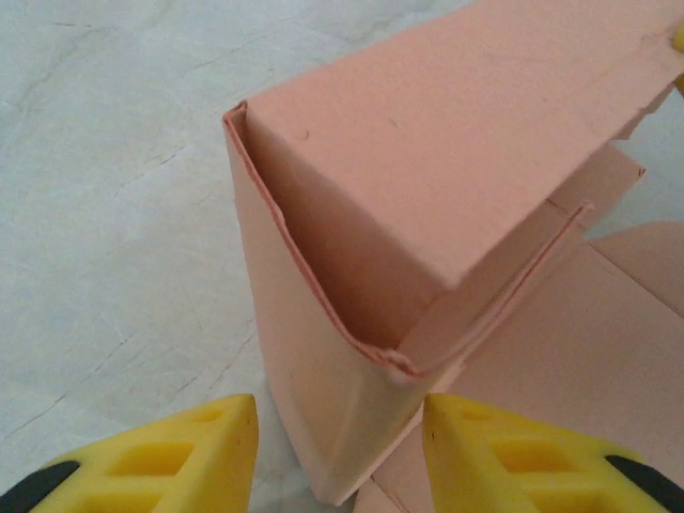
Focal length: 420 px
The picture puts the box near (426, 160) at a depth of six centimetres.
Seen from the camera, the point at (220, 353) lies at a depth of fourteen centimetres.
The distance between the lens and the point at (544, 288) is seventeen centimetres.
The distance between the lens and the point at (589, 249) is eighteen centimetres.
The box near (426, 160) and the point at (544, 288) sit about thirteen centimetres from each other.
